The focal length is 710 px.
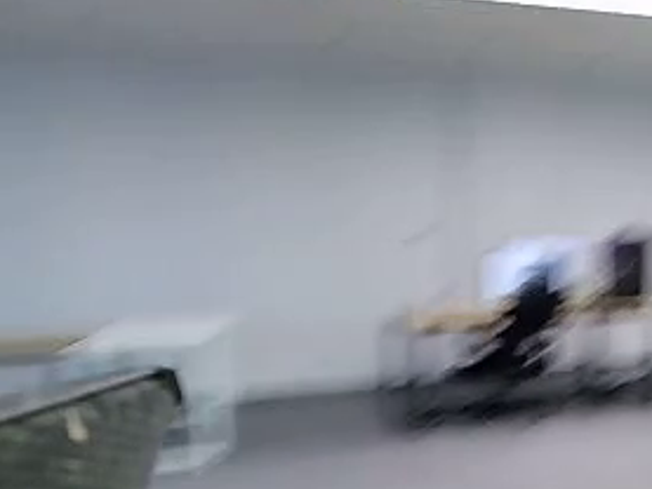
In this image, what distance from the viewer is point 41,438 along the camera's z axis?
0.067 metres

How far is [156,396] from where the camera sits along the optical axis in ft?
0.286

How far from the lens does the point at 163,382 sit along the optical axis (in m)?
0.090

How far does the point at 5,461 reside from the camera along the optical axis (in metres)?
0.063

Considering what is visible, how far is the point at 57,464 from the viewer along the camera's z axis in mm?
69

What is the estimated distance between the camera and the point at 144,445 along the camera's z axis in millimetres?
84
